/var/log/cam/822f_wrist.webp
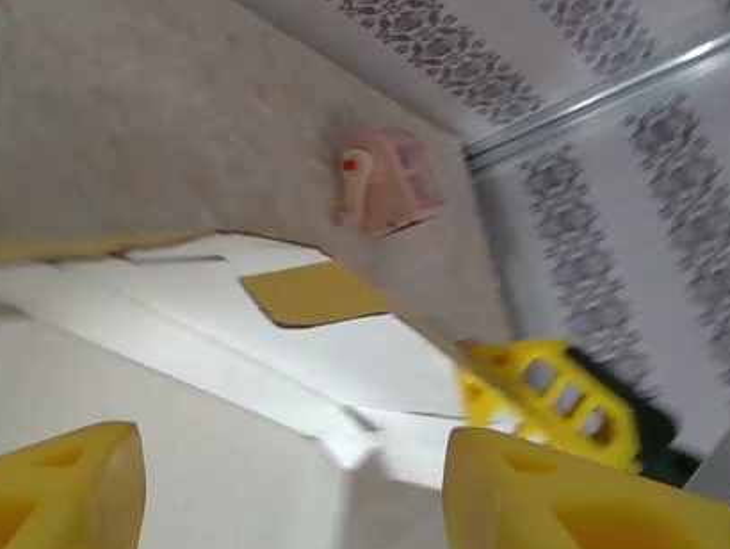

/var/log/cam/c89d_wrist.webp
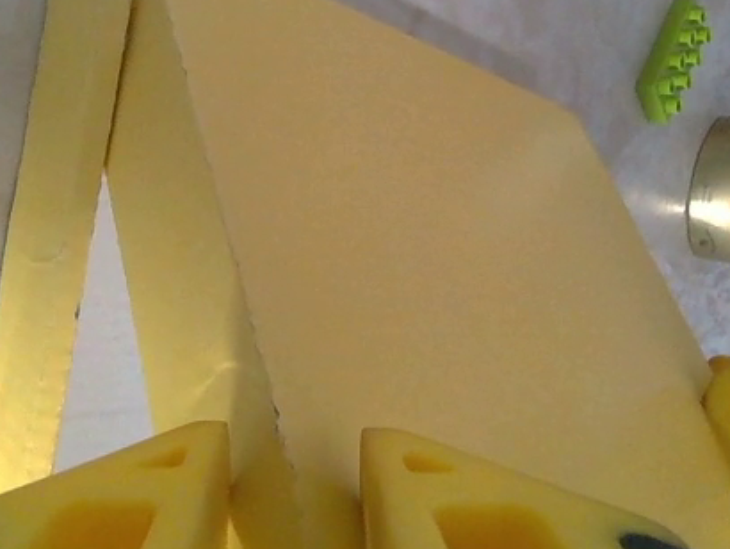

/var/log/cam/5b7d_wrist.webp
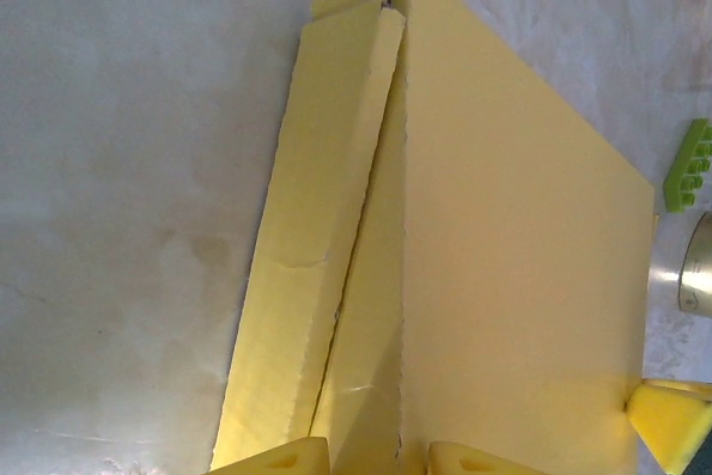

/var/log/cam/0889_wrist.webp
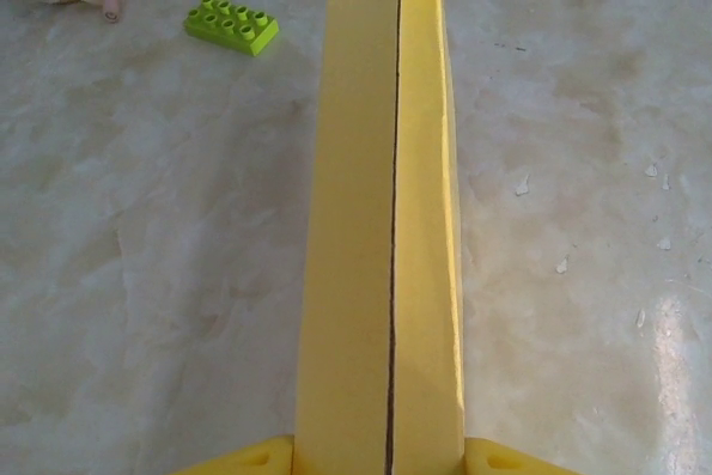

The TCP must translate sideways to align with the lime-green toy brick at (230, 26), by 4.1 in left.
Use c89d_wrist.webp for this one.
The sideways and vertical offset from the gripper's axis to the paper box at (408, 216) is 0.9 in right and 0.2 in up.
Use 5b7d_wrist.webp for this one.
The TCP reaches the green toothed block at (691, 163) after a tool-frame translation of 8.7 in right, 0.3 in up and 10.6 in forward.
